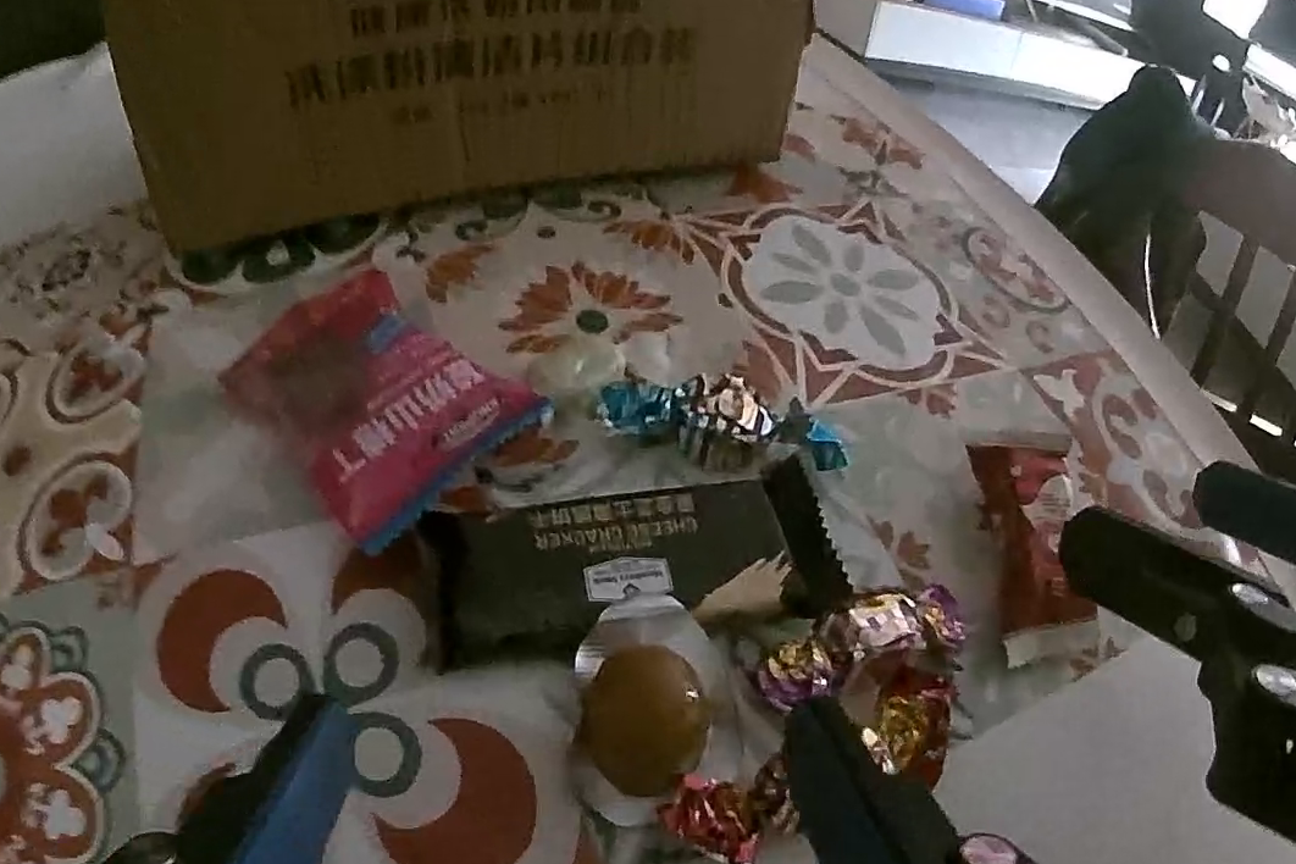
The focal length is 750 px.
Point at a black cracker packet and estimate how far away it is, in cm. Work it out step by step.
Pixel: (610, 571)
Opposite edges: (439, 595), (829, 534)
Size in pixels = √((829 - 439)² + (595 - 534)²) = 395 px
Actual size ≈ 8.7 cm
Depth = focal length × actual size / size in pixels = 750 × 8.7 / 395 = 16.5 cm
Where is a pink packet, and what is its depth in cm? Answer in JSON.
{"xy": [380, 413], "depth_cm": 17.0}
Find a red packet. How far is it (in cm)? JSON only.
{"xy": [1026, 536], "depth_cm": 15.7}
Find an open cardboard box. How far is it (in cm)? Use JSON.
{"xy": [452, 10], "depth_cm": 18.4}
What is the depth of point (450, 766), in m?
0.143
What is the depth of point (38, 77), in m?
0.380
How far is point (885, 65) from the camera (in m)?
1.782
